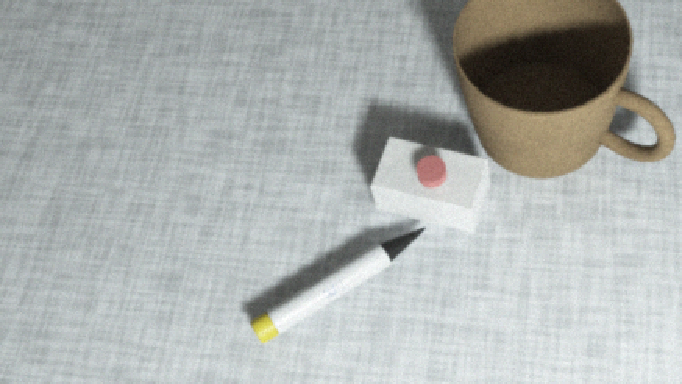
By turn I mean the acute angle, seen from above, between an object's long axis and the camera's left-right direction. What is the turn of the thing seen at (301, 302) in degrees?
30 deg.

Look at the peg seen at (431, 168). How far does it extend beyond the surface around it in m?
0.008 m.

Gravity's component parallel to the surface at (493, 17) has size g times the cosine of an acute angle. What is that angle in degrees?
5 deg.

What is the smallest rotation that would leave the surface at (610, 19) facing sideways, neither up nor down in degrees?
4 deg.

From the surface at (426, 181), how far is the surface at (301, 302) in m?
0.097 m.

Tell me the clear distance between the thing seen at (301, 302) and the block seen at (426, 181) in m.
0.007 m.

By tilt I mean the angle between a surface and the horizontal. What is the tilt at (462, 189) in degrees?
0 deg.

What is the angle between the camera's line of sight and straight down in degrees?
29 deg.

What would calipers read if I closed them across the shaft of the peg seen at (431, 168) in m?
0.017 m.

